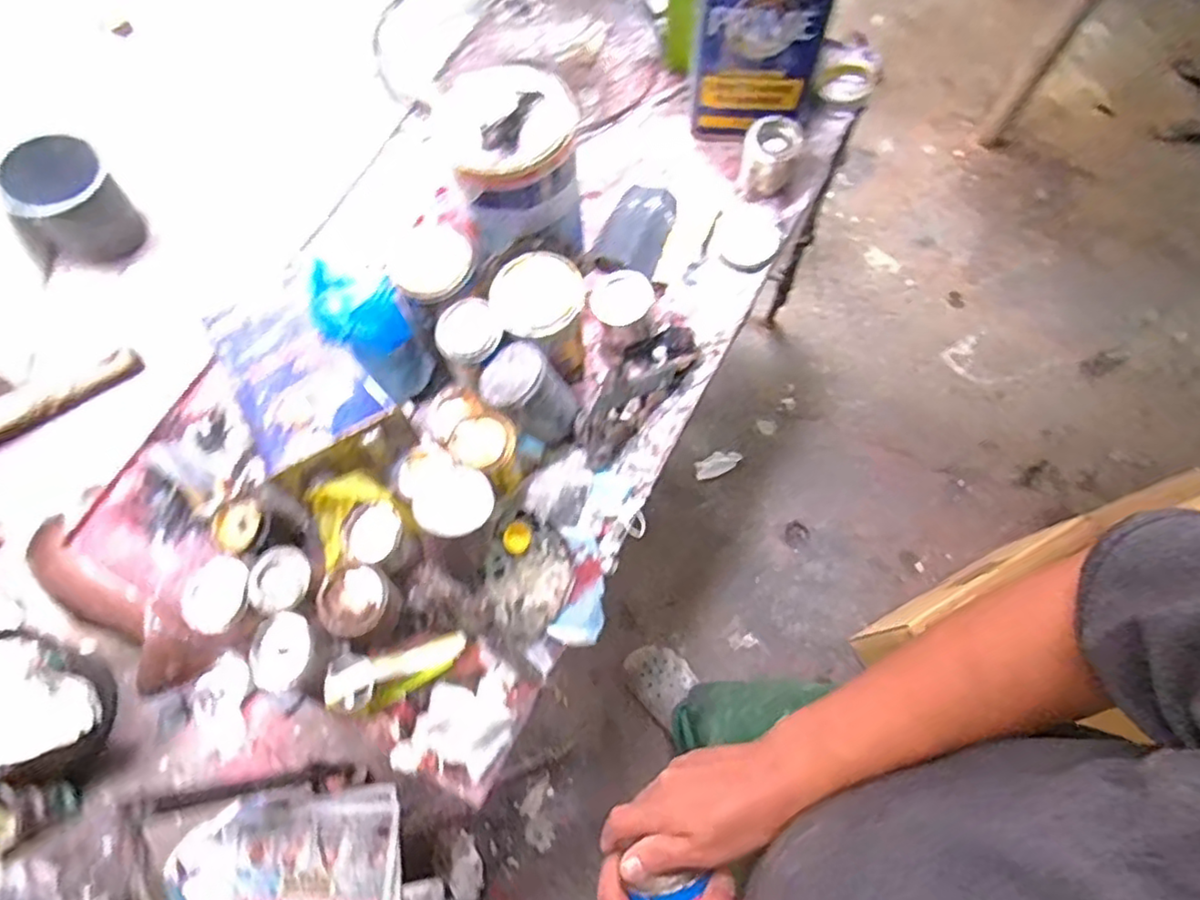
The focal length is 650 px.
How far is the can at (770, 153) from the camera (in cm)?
91.0
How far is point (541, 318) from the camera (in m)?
0.742
